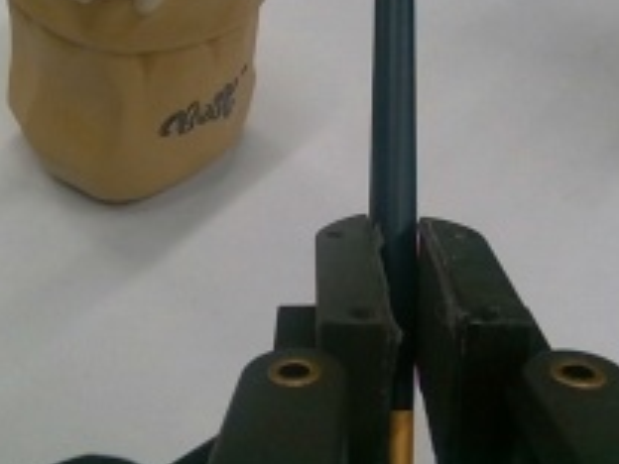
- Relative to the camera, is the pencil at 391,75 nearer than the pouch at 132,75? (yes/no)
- yes
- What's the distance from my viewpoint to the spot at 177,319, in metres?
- about 0.201 metres
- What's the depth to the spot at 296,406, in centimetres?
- about 6.5 centimetres
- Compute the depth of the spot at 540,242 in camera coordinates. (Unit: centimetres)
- about 25.2 centimetres
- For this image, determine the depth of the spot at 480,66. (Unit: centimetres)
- about 32.6 centimetres
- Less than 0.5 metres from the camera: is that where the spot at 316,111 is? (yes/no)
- yes
